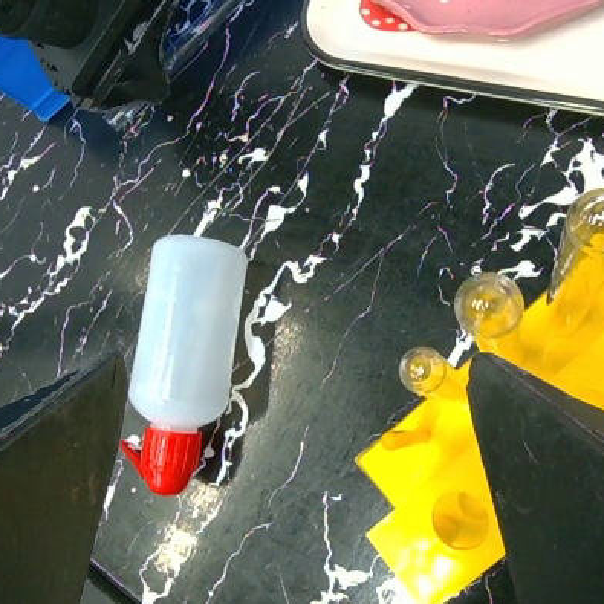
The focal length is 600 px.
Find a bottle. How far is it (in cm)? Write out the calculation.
Pixel: (193, 300)
Endpoints: (165, 493), (199, 237)
Size in pixels = √((199 - 165)² + (493 - 237)²) = 258 px
True size ≈ 14.8 cm
Distance = focal length × true size / size in pixels = 600 × 14.8 / 258 = 34.4 cm
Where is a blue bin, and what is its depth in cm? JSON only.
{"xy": [6, 63], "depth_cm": 40.1}
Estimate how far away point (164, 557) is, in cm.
37.2
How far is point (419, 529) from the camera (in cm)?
24.0
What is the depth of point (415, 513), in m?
0.242
